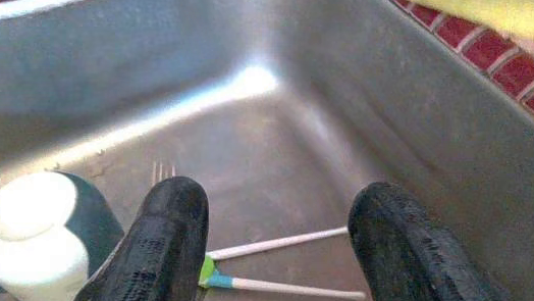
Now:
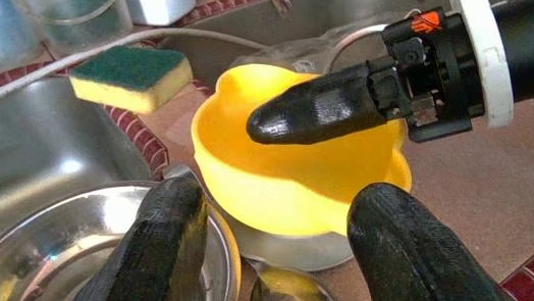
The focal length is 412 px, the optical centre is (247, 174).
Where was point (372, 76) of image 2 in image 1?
out of view
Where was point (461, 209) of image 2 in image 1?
out of view
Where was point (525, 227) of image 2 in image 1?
out of view
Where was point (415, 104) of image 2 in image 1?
out of view
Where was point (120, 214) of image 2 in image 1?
out of view
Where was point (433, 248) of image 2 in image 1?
on the gripper
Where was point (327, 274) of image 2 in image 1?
out of view
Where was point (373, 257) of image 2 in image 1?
on the gripper
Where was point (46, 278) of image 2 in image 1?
out of view
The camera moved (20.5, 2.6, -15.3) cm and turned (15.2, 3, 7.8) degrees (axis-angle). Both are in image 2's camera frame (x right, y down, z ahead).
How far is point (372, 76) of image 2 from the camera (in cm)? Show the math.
In image 1: out of view, so can't triangulate
Depth by eye ≈ 17.9 cm
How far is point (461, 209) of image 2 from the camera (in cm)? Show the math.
In image 1: out of view, so can't triangulate
Depth by eye ≈ 24.4 cm
